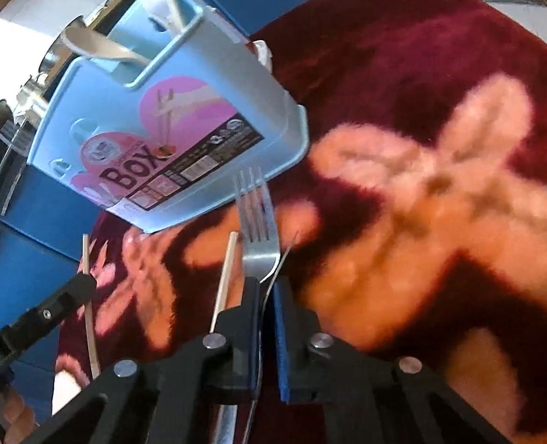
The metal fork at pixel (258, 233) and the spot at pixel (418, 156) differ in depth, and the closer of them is the spot at pixel (418, 156).
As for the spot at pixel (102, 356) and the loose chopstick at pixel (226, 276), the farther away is the spot at pixel (102, 356).
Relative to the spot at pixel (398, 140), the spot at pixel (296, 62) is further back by 10.7 centimeters.
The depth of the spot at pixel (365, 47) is 19.3 centimeters.
